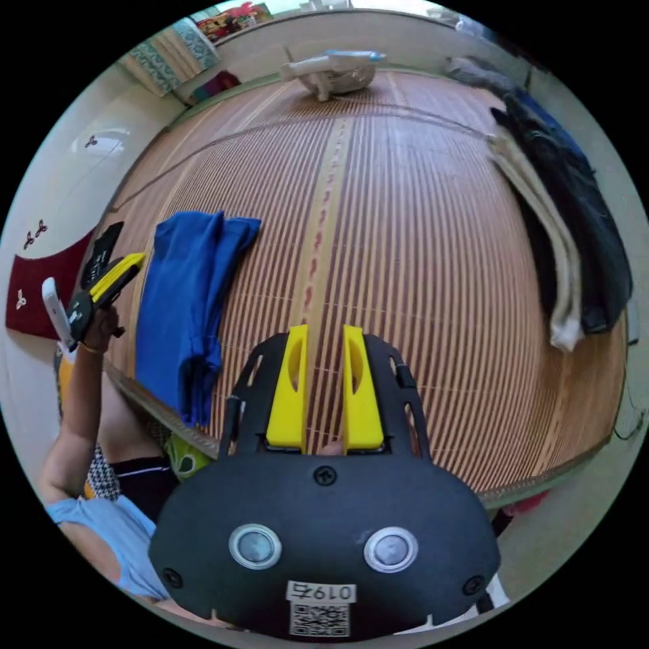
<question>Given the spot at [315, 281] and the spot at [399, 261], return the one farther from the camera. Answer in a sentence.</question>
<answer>The spot at [315, 281], it's more distant.</answer>
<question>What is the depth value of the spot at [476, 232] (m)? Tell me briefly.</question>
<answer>About 0.204 metres from the camera.</answer>
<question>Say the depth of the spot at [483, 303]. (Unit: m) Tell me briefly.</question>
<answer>About 0.198 metres.</answer>
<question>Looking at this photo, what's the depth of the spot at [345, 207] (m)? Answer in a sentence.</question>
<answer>The depth is 0.257 metres.</answer>
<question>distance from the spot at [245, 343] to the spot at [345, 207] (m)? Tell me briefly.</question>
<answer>About 0.260 metres apart.</answer>
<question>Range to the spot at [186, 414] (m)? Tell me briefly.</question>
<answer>0.254 metres from the camera.</answer>
